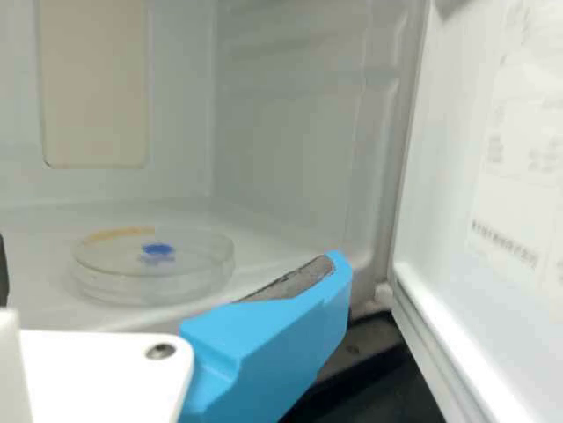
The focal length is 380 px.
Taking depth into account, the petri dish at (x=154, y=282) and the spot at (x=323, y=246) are 15.0 centimeters apart.
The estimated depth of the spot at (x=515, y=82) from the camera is 14.5 centimeters.
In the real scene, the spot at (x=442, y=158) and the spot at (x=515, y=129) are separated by 6.2 centimeters, point to point.
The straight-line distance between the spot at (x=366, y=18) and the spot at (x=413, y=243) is 16.9 centimeters.
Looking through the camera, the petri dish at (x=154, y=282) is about 24.0 centimeters away.
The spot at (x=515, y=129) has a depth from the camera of 14.3 centimeters.
